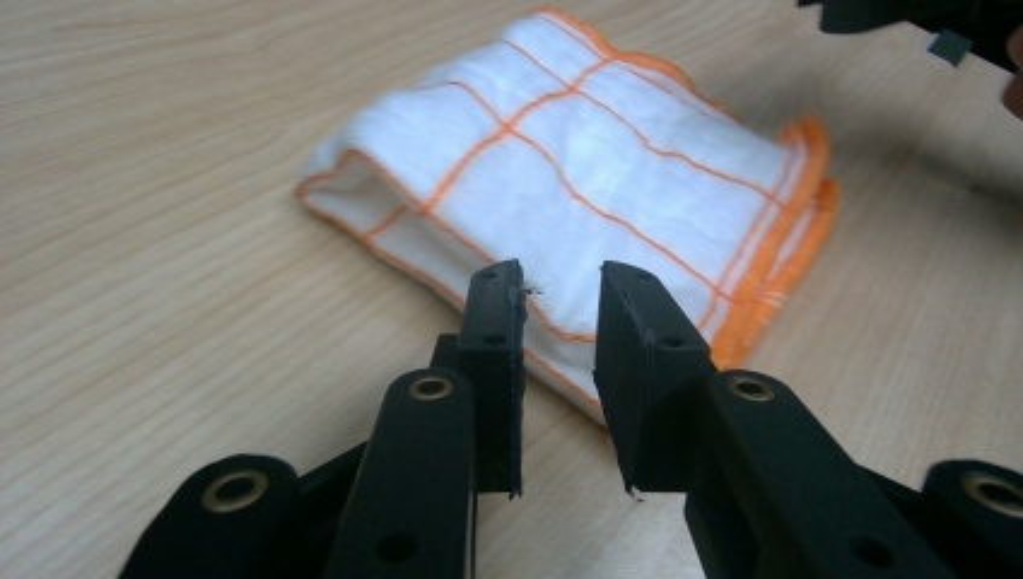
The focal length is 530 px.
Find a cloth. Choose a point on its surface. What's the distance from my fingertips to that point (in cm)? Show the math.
Where the fingertips would meet: at (556, 324), depth: about 11.4 cm
Cloth: at (556, 158), depth: about 16.2 cm
Ahead = object depth - fingertip depth = 16.2 - 11.4 = 4.8 cm
Right of the fingertips: about 0.4 cm
Down from the fingertips: about -4.8 cm
Distance = sqrt(ahead^2 + right^2 + down^2) = sqrt(4.8^2 + 0.4^2 + (-4.8)^2) = 6.8 cm
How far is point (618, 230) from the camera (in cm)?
15.9
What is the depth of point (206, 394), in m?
0.13
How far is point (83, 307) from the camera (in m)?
0.14
